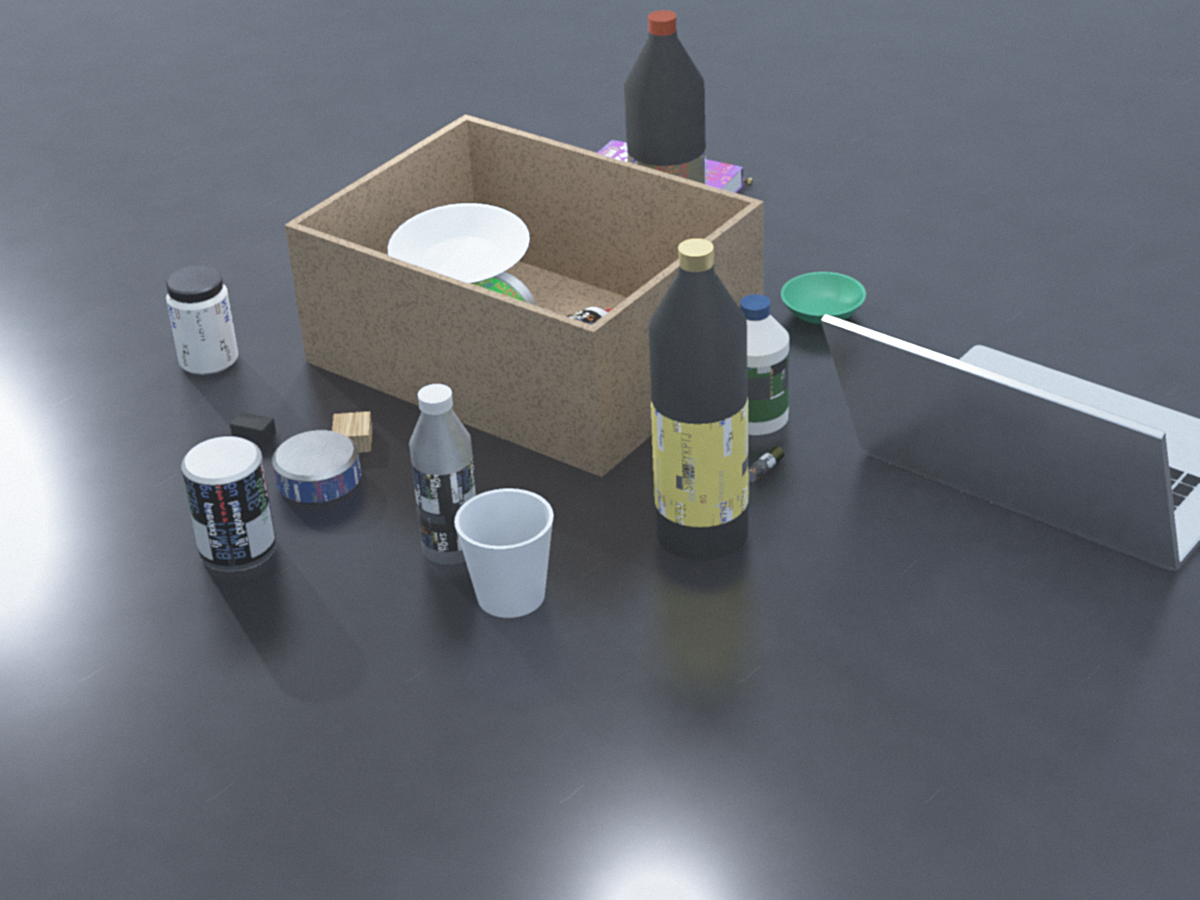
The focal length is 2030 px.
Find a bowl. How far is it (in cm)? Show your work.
Location: (823, 296)
Edges: (782, 298), (864, 298)
Apparent span = 864 − 782 = 82 px
Real span ≈ 9.0 cm
Distance = focal length × real span ÷ apparent span = 2030 × 9.0 ÷ 82 = 222.8 cm
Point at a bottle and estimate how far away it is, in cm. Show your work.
Location: (765, 367)
Edges: (762, 295), (771, 432)
Apparent span = √((771 − 762)² + (432 − 295)²) = 137 px
Real span ≈ 14.5 cm
Distance = focal length × real span ÷ apparent span = 2030 × 14.5 ÷ 137 = 214.9 cm
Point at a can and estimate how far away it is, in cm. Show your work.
Location: (229, 504)
Edges: (217, 438), (241, 570)
Apparent span = √((241 − 217)² + (570 − 438)²) = 134 px
Real span ≈ 12.7 cm
Distance = focal length × real span ÷ apparent span = 2030 × 12.7 ÷ 134 = 192.4 cm
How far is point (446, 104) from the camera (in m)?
2.729
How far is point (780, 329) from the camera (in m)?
2.026
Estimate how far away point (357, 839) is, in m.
1.630
